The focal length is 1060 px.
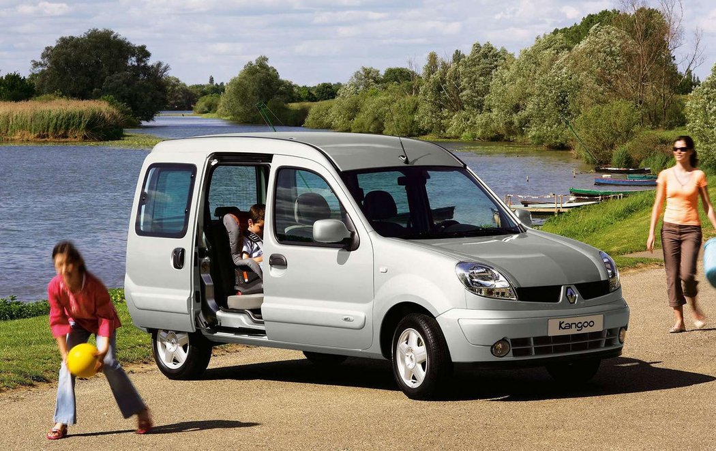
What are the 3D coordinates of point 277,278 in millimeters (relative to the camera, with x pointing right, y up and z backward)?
(-669, -435, -8812)

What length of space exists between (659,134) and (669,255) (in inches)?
2605

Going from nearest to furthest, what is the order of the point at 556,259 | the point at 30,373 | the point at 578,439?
the point at 578,439 < the point at 556,259 < the point at 30,373

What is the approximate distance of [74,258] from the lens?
22.6 ft

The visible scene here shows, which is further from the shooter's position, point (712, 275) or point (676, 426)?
point (712, 275)

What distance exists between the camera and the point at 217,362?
10.8 meters

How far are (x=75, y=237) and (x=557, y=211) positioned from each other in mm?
21911

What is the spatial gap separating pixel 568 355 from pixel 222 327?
3226mm

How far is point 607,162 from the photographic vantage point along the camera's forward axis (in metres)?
77.1

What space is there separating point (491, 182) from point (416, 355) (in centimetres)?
5605

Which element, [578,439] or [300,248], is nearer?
[578,439]

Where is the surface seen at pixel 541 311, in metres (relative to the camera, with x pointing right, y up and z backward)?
(1.34, -0.63, -7.81)

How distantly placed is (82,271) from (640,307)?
7964mm

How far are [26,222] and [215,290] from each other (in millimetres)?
35416

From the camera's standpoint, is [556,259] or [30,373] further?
[30,373]

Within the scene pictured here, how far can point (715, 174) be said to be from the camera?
54.3 metres

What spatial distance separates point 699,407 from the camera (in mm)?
7703

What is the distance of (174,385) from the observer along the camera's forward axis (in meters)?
9.51

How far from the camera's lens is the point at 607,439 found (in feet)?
22.2

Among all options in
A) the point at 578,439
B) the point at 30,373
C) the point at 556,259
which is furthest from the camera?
the point at 30,373

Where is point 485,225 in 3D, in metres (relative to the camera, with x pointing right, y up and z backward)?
(1.08, 0.00, -9.04)

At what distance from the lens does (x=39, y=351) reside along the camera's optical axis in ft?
37.8

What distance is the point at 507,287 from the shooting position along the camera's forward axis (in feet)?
25.3
